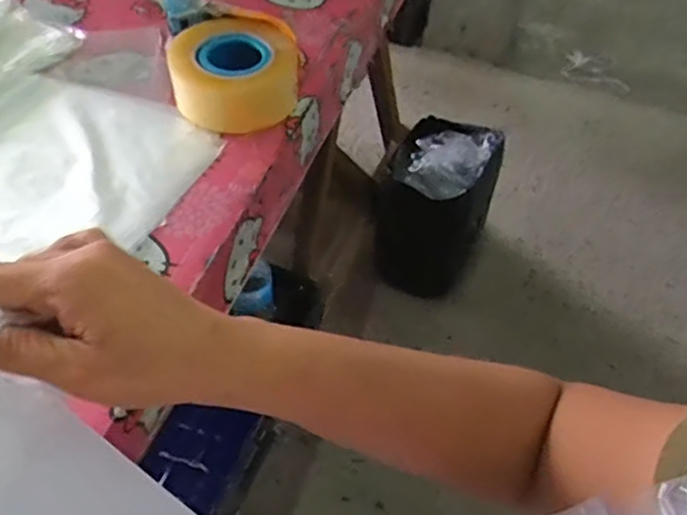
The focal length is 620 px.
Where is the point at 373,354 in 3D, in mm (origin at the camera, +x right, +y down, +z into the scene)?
(16, 51, 330)

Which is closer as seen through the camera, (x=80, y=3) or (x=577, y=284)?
(x=80, y=3)

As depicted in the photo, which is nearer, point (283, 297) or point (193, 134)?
point (193, 134)

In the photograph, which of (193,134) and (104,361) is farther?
(193,134)

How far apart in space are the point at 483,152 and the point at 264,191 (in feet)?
2.789

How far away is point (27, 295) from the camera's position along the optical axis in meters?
0.262

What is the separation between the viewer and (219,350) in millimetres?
285

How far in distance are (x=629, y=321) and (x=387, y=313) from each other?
0.633 meters

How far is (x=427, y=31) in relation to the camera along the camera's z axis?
86.28 inches

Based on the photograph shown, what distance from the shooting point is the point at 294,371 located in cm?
30.2

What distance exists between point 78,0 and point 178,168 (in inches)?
12.71

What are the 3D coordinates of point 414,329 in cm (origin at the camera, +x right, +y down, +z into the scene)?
(16.3, 16.4, 142.2)

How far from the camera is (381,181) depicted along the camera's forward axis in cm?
132.5

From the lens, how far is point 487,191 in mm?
1432

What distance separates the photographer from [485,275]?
4.925 ft

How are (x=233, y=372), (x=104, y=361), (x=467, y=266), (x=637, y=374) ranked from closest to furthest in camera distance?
1. (x=104, y=361)
2. (x=233, y=372)
3. (x=637, y=374)
4. (x=467, y=266)

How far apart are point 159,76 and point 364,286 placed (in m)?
0.776

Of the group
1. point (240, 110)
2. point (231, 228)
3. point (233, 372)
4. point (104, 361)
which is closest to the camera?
point (104, 361)

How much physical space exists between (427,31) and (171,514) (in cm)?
206.0

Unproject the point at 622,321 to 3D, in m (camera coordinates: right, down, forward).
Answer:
(0.700, 0.160, 1.530)

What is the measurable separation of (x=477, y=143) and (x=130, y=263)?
1.165 m

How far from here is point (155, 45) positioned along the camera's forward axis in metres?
0.704

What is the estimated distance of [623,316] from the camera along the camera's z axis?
5.019 ft
